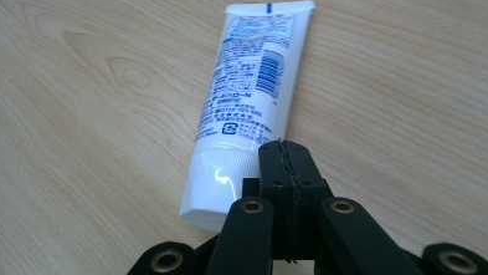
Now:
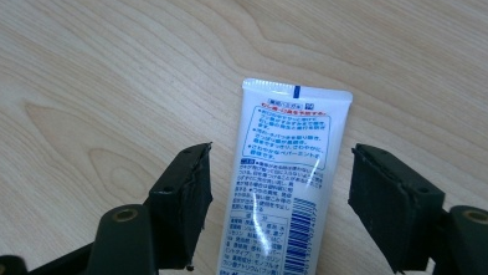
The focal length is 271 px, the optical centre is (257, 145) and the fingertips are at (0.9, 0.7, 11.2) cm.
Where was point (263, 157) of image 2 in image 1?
[240, 37]
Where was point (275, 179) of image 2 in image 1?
[249, 44]
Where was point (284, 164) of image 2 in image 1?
[257, 37]
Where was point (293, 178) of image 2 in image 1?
[263, 41]
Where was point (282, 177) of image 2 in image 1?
[254, 42]
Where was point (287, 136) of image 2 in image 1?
[260, 28]
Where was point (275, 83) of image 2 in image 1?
[251, 5]
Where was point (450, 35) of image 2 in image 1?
out of view
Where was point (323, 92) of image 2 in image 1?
[290, 5]
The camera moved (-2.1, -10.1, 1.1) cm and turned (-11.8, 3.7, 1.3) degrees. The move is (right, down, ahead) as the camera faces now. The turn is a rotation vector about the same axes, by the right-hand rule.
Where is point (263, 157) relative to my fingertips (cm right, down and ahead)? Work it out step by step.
Match in image 1: (240, 37)
Lens distortion: small
With the camera's turn undone = (240, 37) rotated by (11.8, -3.7, -1.3) degrees = (216, -35)
Disparity in y = -35 - 157 = -192 px
Pixels from centre = -35 - 145 = -180 px
Depth = (focal length × move down - pixels from centre × move ahead) / disparity = (271 × (-10.1) - (-180) × 1.1) / (-192) = (-2737.1 - (-198)) / (-192) = -2539.1 / (-192) = 13.2 cm
Right of the camera = (x - centre x) × depth / focal length = (263 - 257) × 13.2 / 271 = 0.3 cm
Down from the camera = (y - centre y) × depth / focal length = (157 - 145) × 13.2 / 271 = 0.6 cm
Offset = (right, down, depth) - fingertips = (0.3, 0.6, 13.2) - (0.9, 0.7, 11.2) = (-0.6, -0.1, 2.0) cm
Between the fingers? no
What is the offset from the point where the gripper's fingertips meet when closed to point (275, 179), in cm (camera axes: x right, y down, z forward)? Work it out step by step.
Match in image 1: (249, 44)
Lens distortion: small
With the camera's turn undone = (249, 44) rotated by (11.8, -3.7, -1.3) degrees = (226, -26)
Disparity in y = -26 - 179 = -205 px
Pixels from centre = -26 - 145 = -171 px
Depth = (focal length × move down - pixels from centre × move ahead) / disparity = (271 × (-10.1) - (-171) × 1.1) / (-205) = (-2737.1 - (-188.1)) / (-205) = -2549 / (-205) = 12.4 cm
Right of the camera = (x - centre x) × depth / focal length = (275 - 257) × 12.4 / 271 = 0.8 cm
Down from the camera = (y - centre y) × depth / focal length = (179 - 145) × 12.4 / 271 = 1.6 cm
Offset = (right, down, depth) - fingertips = (0.8, 1.6, 12.4) - (0.9, 0.7, 11.2) = (-0.1, 0.9, 1.2) cm
Between the fingers? maybe
